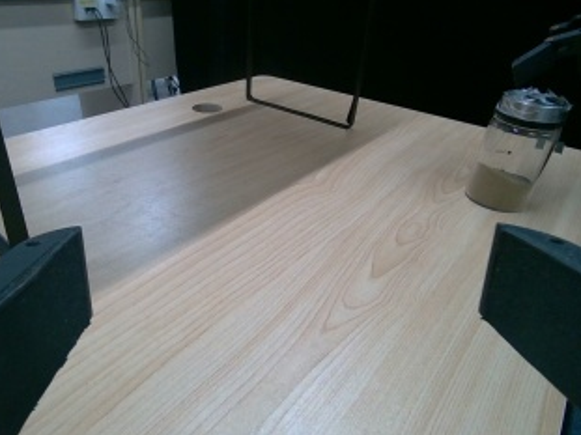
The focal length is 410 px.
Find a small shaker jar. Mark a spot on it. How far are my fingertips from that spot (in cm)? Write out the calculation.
Where the fingertips would meet: at (276, 242), depth ~ 11.4 cm
Small shaker jar: at (531, 112), depth ~ 35.1 cm
Ahead = object depth - fingertip depth = 35.1 - 11.4 = 23.7 cm
Right of the fingertips ~ 24.3 cm
Down from the fingertips ~ -9.7 cm
Straight-line distance = sqrt(ahead**2 + right**2 + down**2) = sqrt(23.7**2 + 24.3**2 + (-9.7)**2) = 35.3 cm
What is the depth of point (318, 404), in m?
0.213
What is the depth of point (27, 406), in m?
0.067
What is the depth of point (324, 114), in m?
0.637
